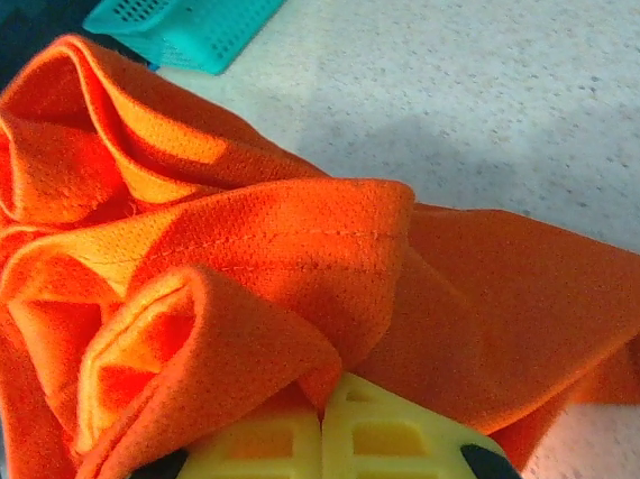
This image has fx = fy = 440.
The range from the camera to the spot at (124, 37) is 22 in.
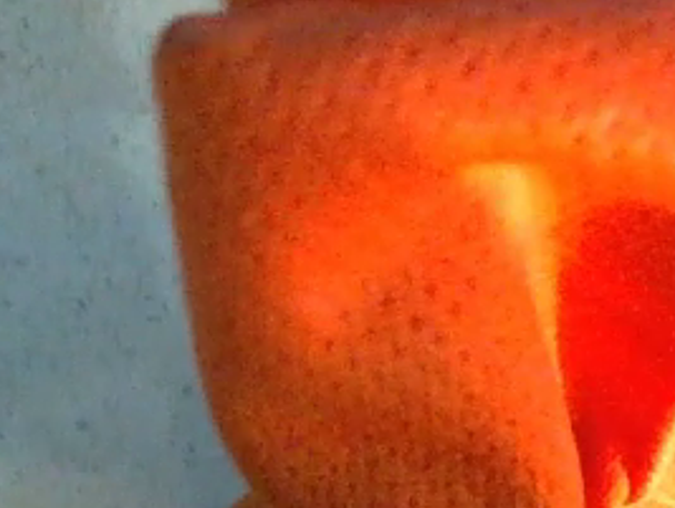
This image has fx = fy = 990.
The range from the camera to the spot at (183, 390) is 14 in.
